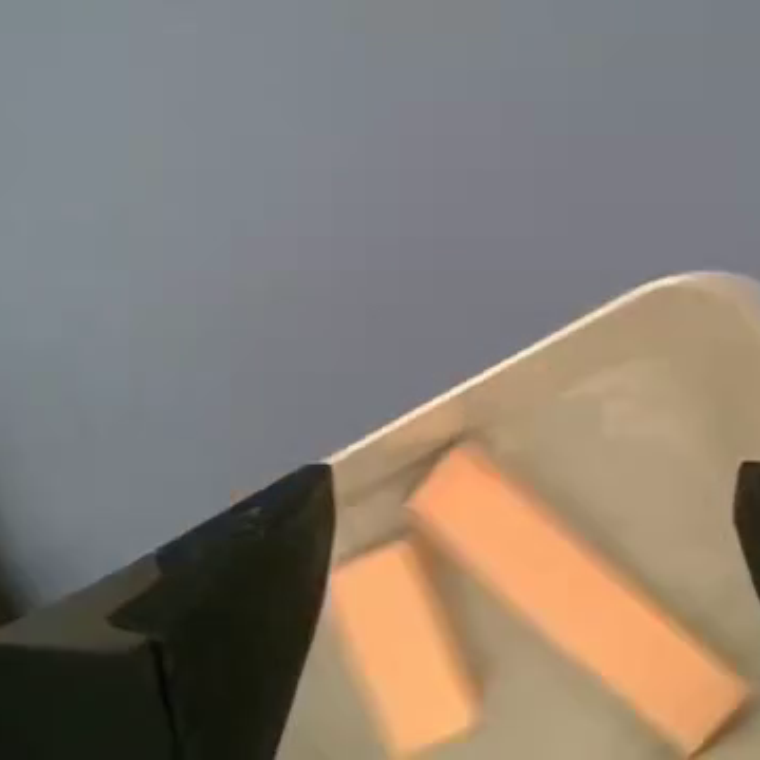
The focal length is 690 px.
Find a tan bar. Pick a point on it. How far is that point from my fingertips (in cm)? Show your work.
Where the fingertips would meet: at (535, 506), depth ≈ 11.0 cm
Tan bar: at (482, 518), depth ≈ 21.9 cm
Forward = object depth - fingertip depth = 21.9 - 11.0 = 10.9 cm
Right of the fingertips ≈ -0.7 cm
Down from the fingertips ≈ 2.3 cm
Straight-line distance = sqrt(forward^2 + right^2 + down^2) = sqrt(10.9^2 + (-0.7)^2 + 2.3^2) = 11.2 cm
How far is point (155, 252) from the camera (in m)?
0.25
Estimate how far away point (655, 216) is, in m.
0.24
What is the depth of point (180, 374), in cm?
24.8
